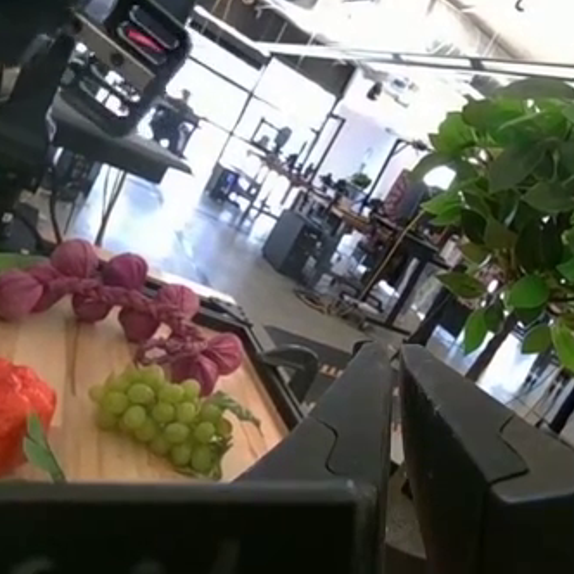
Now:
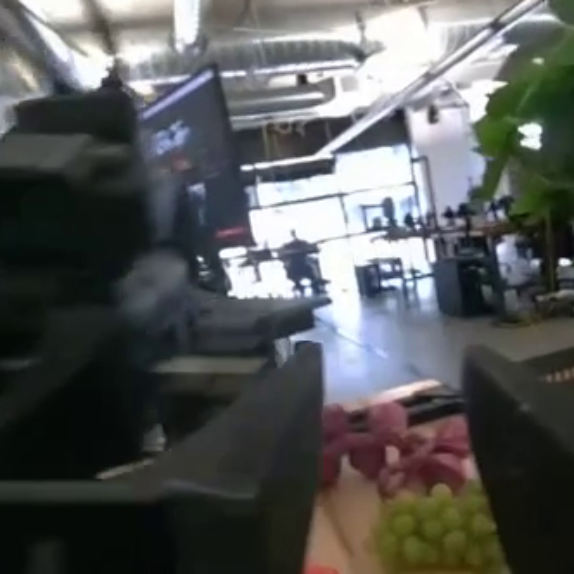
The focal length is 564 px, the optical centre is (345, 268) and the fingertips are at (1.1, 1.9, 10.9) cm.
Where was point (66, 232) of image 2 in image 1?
out of view
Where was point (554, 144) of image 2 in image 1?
[501, 176]
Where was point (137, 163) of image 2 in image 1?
out of view
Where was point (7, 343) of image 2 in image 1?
out of view
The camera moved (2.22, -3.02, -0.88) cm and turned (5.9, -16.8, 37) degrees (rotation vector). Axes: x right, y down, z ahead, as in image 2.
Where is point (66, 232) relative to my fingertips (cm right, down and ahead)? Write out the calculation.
In image 1: out of view, so can't triangulate
Depth by eye ≈ 21.5 cm
Right of the camera = (x − centre x) × depth / focal length = (66 − 345) × 21.5 / 564 = -10.6 cm
Down from the camera = (y − centre y) × depth / focal length = (232 − 268) × 21.5 / 564 = -1.4 cm
From the fingertips = (right, down, depth) − fingertips = (-10.6, -1.4, 21.5) − (1.1, 1.9, 10.9) = (-11.7, -3.3, 10.6) cm
Between the fingers? no
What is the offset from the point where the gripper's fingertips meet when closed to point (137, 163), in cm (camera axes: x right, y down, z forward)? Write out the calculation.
In image 1: out of view, so can't triangulate
Depth by eye ≈ 21.6 cm
Right of the camera = (x − centre x) × depth / focal length = (137 − 345) × 21.6 / 564 = -8.0 cm
Down from the camera = (y − centre y) × depth / focal length = (163 − 268) × 21.6 / 564 = -4.0 cm
From the fingertips = (right, down, depth) − fingertips = (-8.0, -4.0, 21.6) − (1.1, 1.9, 10.9) = (-9.1, -5.9, 10.7) cm
Between the fingers? no
